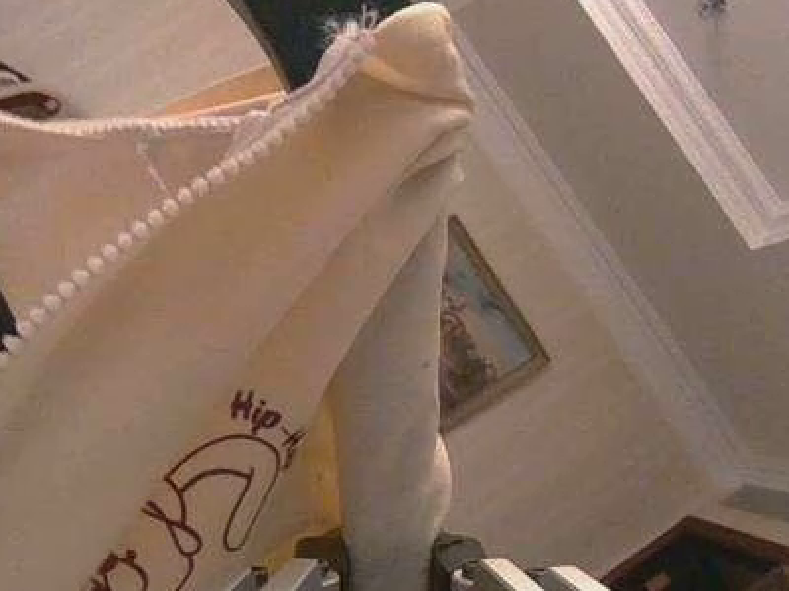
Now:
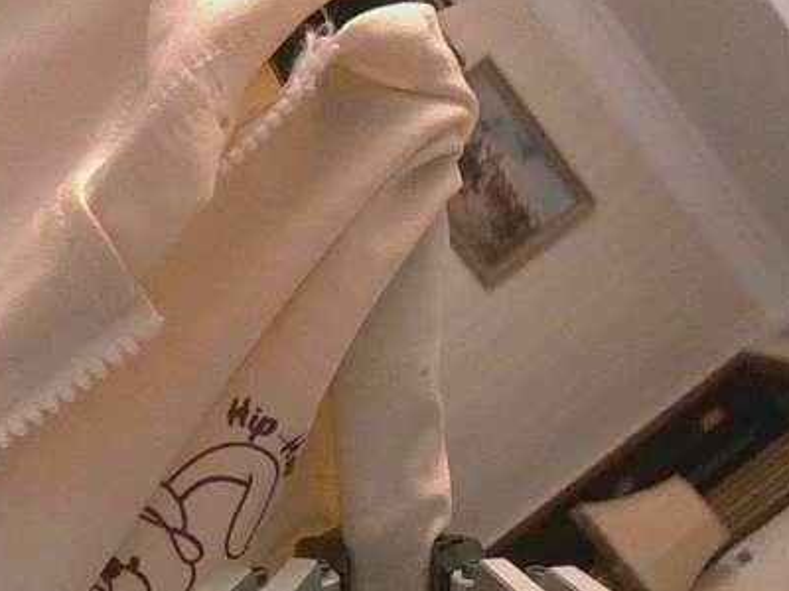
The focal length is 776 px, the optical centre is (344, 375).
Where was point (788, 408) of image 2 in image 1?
[730, 580]
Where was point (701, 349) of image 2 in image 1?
[648, 512]
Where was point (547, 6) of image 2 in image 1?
[512, 177]
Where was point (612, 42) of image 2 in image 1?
[571, 214]
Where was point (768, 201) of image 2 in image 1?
[713, 373]
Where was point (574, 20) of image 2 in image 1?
[537, 191]
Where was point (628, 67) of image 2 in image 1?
[585, 238]
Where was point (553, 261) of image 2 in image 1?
[506, 412]
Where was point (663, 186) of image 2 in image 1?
[615, 350]
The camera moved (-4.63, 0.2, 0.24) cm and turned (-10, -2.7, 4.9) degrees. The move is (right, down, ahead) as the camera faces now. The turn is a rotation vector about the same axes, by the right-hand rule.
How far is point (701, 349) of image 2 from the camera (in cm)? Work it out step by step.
Same point in image 1: (648, 512)
Lens distortion: small
Corrected for the turn = (648, 512) rotated by (10, 2.7, -4.9) degrees = (692, 349)
Shift in x = 692 - 701 = -9 px, too small to triangulate
Depth ≈ 359.2 cm
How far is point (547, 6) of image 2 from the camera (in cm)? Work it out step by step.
Same point in image 1: (512, 177)
Lens distortion: small
Corrected for the turn = (512, 177) rotated by (10, 2.7, -4.9) degrees = (538, 4)
Shift in x = 538 - 547 = -9 px, too small to triangulate
Depth ≈ 335.8 cm
